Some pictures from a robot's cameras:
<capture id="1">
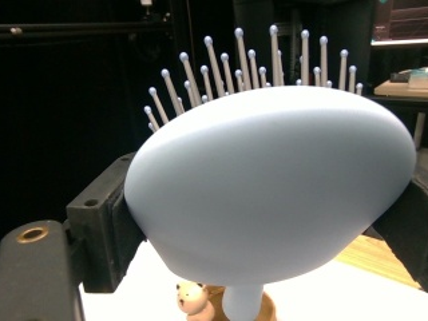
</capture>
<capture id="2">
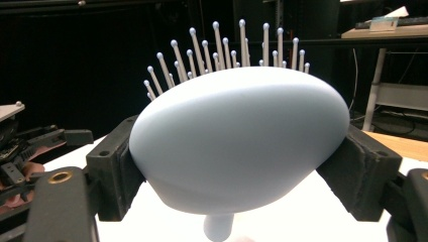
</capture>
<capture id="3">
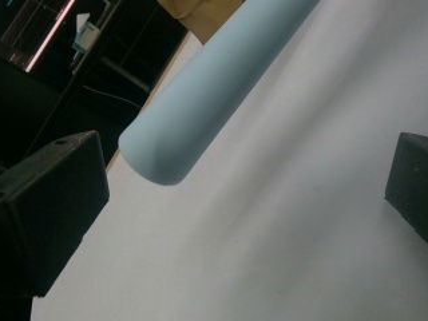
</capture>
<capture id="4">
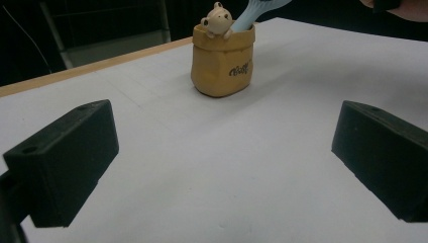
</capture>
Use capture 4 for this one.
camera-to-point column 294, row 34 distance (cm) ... 50.7
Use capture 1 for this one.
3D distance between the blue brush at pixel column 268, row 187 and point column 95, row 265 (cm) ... 4.9
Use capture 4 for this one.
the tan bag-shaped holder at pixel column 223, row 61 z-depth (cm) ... 25.3
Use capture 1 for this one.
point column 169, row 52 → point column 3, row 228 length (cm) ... 101.2
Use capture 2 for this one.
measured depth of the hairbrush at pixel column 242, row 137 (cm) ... 6.5
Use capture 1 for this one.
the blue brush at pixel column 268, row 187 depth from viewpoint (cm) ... 6.5
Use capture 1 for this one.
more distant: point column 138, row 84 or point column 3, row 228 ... point column 138, row 84
